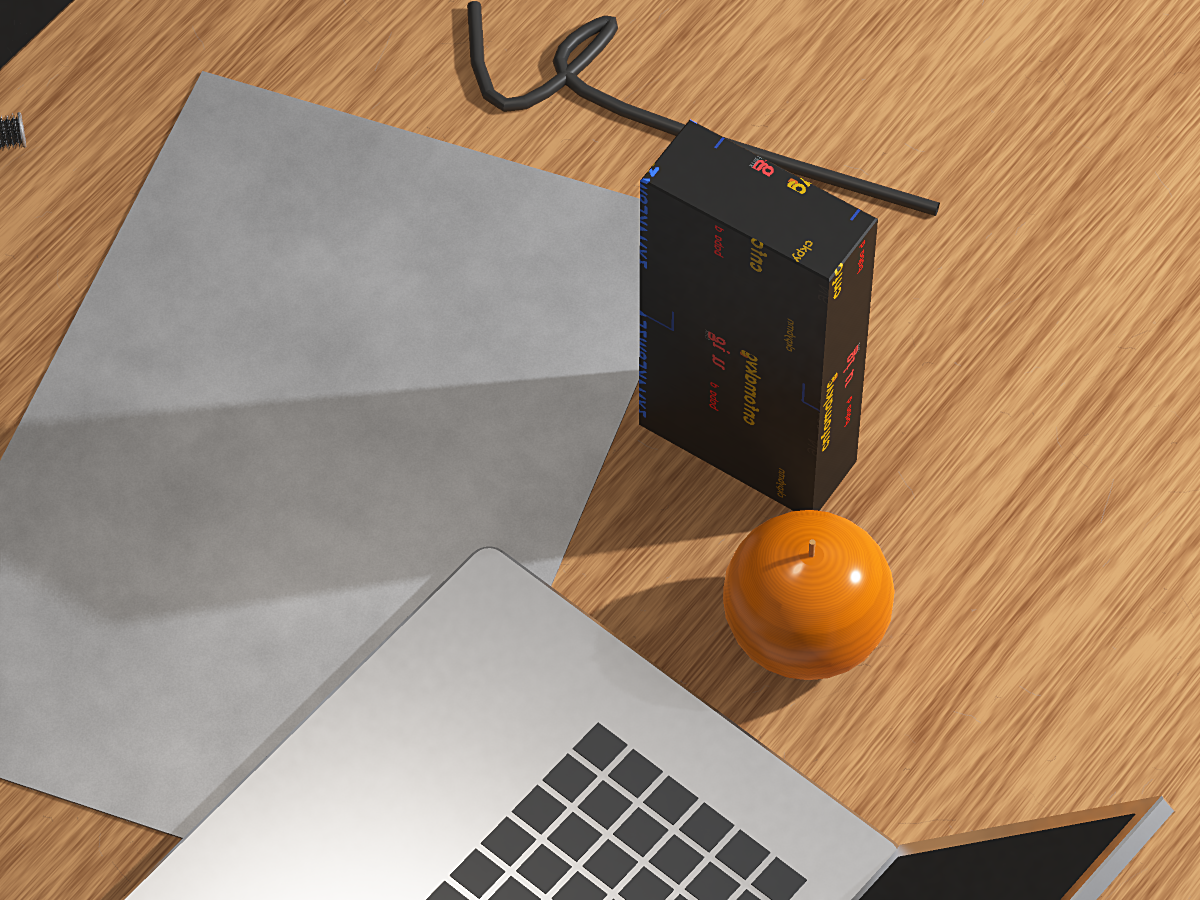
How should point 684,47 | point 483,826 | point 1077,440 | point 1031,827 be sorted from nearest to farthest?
point 1031,827 < point 483,826 < point 1077,440 < point 684,47

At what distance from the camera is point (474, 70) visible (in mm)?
1895

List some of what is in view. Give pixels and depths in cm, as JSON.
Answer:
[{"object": "box", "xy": [753, 317], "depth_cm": 167.2}]

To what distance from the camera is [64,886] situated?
5.515ft

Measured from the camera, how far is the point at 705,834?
65.97 inches

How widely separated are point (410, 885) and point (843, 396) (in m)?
0.271

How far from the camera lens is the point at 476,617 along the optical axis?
1.731m

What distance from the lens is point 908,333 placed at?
5.980 ft

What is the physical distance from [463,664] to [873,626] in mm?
172

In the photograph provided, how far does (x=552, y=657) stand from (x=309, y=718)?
0.342ft

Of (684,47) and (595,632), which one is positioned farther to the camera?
(684,47)

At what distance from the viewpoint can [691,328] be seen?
1.708 meters

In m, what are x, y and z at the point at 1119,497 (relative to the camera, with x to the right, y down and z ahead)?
(0.223, 0.020, 1.777)

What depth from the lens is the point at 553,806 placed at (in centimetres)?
168.3

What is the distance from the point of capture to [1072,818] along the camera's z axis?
1.540 meters

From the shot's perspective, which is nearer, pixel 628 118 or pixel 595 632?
pixel 595 632

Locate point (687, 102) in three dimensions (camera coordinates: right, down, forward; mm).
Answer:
(40, -159, 1891)

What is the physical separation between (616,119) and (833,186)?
105 mm
